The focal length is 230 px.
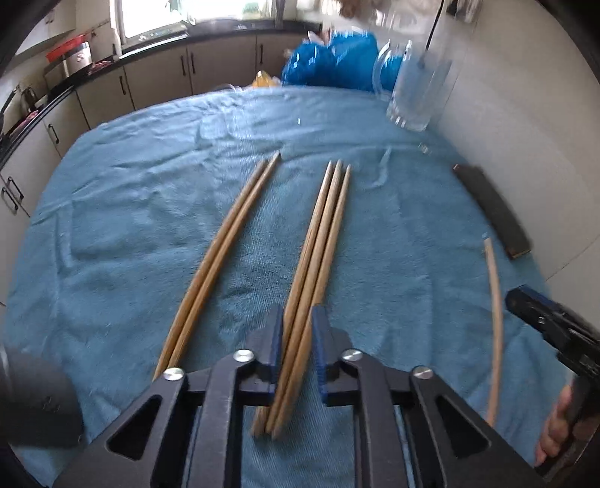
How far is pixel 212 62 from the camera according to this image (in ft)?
2.721

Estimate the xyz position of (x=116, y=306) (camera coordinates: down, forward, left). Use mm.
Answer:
(41, 126, 133)

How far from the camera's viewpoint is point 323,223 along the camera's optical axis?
0.584 feet

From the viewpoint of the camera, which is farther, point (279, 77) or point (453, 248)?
point (279, 77)

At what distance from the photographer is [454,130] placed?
392 mm

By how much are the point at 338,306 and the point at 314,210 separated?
0.081 metres

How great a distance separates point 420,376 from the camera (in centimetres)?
6.2

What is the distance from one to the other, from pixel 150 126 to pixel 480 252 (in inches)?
17.97

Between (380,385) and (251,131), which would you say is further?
(251,131)

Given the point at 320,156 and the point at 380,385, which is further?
the point at 320,156

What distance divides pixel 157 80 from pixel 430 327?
1428 millimetres

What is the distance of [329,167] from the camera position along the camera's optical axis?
0.711 feet

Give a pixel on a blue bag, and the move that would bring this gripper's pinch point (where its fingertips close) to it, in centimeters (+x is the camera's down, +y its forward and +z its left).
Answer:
(330,60), offset (-53.6, 32.0, -8.6)

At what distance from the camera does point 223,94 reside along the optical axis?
1.024 feet

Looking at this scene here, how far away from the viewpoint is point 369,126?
0.951 ft

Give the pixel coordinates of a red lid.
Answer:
(65, 47)

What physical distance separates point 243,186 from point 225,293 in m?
0.101

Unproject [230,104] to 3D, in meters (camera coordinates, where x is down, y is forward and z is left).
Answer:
(-0.221, 0.289, 0.102)

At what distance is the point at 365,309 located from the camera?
5.90 inches
